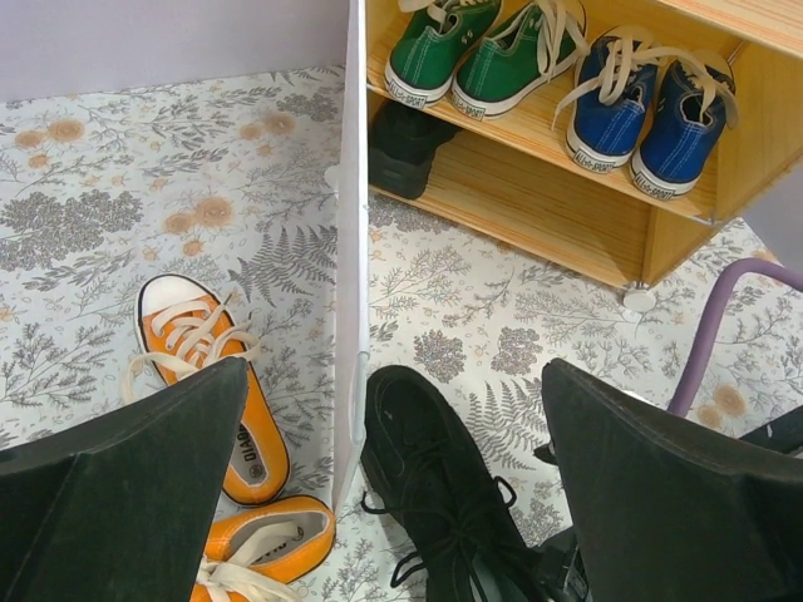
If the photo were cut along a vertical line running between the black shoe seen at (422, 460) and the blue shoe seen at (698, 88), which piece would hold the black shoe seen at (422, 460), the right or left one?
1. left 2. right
1.

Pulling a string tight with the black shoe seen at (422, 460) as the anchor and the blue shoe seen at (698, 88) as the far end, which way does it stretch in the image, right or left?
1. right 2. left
1.

